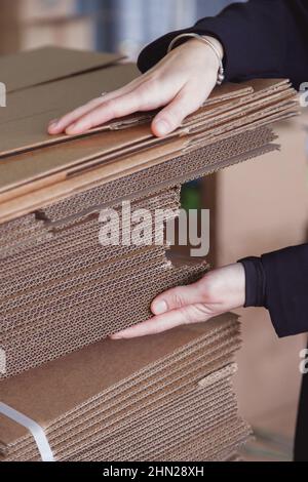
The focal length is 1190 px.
Query: Before I do anything, I need to know how wide the gold bracelet is.
a) 1.4 in
b) 2.2 in
c) 0.5 in
d) 0.9 in
Result: b)
